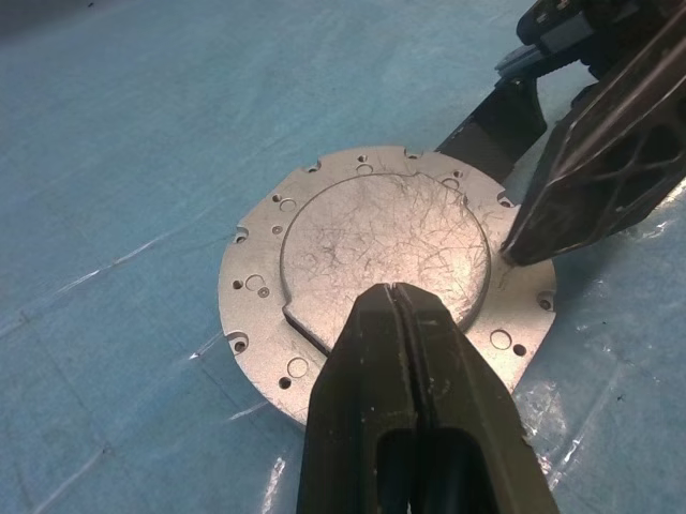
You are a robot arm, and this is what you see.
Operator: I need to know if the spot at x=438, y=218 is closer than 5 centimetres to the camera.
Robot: no
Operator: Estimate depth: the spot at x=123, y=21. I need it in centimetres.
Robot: roughly 31.1 centimetres
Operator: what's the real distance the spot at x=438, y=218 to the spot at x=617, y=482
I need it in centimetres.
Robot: roughly 9.1 centimetres
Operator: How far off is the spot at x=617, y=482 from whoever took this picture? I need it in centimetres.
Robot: roughly 11.9 centimetres
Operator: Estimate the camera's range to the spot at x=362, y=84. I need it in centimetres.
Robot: roughly 24.2 centimetres
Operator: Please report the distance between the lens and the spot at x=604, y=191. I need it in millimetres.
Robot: roughly 91 millimetres
